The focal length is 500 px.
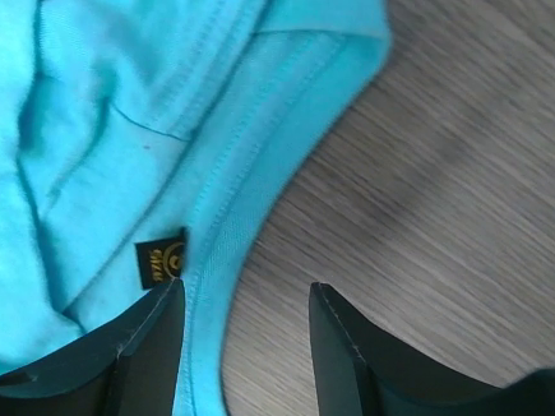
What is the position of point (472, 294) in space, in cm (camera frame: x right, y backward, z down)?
(6.6, -17.1, 2.9)

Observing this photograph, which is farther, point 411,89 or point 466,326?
point 466,326

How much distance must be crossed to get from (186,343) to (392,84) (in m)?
0.110

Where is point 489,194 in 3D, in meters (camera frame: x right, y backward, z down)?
(0.067, -0.161, -0.004)

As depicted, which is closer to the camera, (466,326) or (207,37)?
(207,37)

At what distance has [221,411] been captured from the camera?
18.4cm

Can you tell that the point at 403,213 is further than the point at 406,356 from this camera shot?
Yes

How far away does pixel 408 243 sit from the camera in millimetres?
167

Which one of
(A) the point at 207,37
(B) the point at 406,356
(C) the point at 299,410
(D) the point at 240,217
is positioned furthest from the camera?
(C) the point at 299,410

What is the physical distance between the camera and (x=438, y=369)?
84 millimetres

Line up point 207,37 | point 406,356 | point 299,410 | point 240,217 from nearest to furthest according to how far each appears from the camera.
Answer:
point 406,356
point 207,37
point 240,217
point 299,410

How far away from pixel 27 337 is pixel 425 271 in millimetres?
144

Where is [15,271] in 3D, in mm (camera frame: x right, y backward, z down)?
(-91, -168, 22)

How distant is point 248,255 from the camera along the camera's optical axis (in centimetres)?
17.1

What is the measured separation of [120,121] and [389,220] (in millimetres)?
90

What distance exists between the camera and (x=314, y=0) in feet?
0.461

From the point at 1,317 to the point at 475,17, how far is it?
0.186 metres

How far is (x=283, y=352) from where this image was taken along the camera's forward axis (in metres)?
0.181

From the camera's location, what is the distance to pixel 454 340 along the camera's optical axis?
6.92 inches

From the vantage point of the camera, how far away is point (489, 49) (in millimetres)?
150

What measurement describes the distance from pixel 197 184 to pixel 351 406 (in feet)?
0.297

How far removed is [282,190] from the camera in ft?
0.536
